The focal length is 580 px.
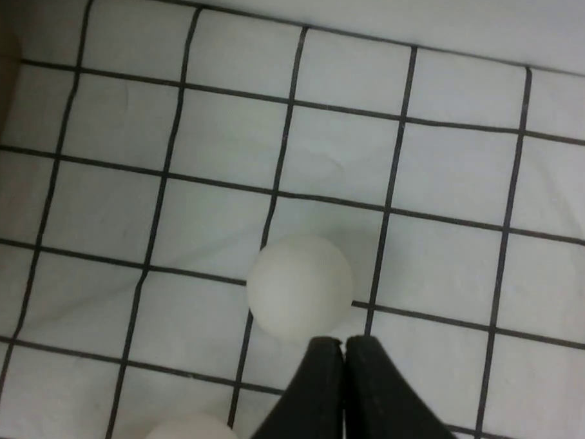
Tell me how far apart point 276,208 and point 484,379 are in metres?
0.107

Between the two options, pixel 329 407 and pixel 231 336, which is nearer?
pixel 329 407

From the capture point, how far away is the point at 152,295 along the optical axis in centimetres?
24.4

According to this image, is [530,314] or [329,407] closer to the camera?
[329,407]

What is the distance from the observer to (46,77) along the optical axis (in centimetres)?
26.5

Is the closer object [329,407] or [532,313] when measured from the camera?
[329,407]

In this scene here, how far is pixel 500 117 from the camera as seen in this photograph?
23.7cm

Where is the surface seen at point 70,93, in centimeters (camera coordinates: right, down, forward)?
(-9.6, -5.5, 26.2)

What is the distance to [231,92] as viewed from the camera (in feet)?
0.825

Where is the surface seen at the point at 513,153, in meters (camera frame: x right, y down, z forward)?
(0.090, -0.027, 0.234)

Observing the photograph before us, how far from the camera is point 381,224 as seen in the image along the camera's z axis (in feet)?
0.776

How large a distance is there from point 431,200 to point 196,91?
0.362 ft

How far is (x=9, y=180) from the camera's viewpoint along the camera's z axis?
0.260 metres

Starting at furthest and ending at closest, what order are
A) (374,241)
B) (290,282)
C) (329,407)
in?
(374,241) > (290,282) > (329,407)

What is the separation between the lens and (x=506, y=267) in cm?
22.7

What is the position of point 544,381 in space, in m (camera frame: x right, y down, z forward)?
(0.096, 0.062, 0.219)

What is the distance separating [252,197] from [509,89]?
115mm

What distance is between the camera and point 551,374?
0.719 ft

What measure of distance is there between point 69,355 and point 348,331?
4.51 inches

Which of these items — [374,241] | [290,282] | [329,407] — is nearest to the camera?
[329,407]

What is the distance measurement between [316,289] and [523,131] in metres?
0.108

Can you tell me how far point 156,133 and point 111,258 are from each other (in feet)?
0.185

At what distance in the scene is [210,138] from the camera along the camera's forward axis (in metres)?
0.252
